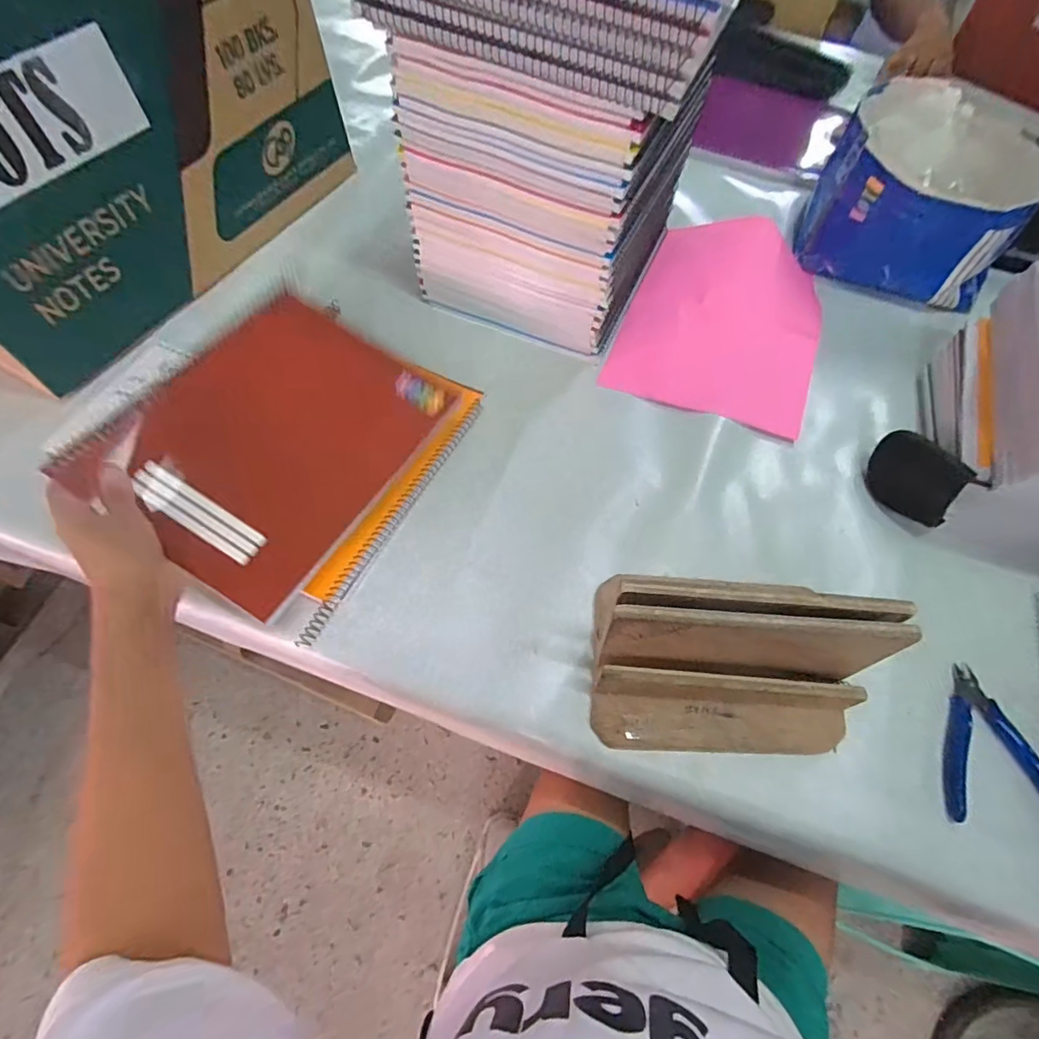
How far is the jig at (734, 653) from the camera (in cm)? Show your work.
Opposite edges: (593, 619), (920, 638)
Physical size ≈ 23.6 cm
Size in the image = sqrt((920 - 593)^2 + (638 - 619)^2) = 328 px
Focal length ≈ 530 px
Depth = focal length * physical size / size in the image = 530 * 23.6 / 328 = 38.1 cm
